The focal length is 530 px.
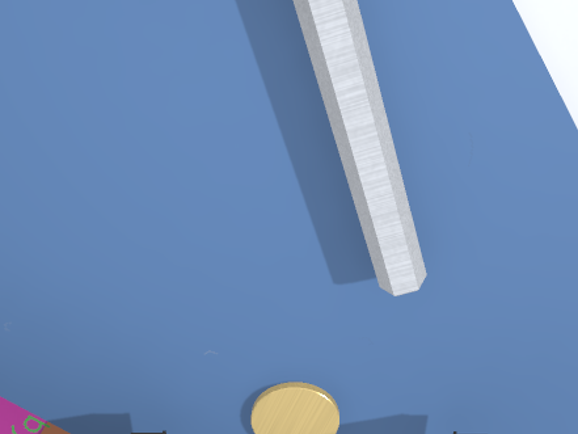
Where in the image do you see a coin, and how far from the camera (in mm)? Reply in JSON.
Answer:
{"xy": [295, 417], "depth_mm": 114}

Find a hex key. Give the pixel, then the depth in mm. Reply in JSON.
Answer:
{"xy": [344, 84], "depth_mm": 78}

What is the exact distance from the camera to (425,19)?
0.264 ft

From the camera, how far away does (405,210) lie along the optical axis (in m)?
0.089

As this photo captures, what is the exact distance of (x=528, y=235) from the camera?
95 millimetres

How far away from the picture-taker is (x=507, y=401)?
11.3 cm

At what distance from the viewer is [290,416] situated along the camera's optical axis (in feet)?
0.375

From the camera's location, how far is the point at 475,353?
108mm

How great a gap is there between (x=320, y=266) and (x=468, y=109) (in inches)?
1.53

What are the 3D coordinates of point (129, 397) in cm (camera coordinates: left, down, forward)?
(3.4, 3.9, 11.6)

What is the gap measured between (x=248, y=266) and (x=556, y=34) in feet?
0.216

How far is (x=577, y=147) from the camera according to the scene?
0.288ft

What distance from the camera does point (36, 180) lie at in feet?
0.312

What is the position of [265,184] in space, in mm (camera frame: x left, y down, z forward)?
(4, -6, 94)
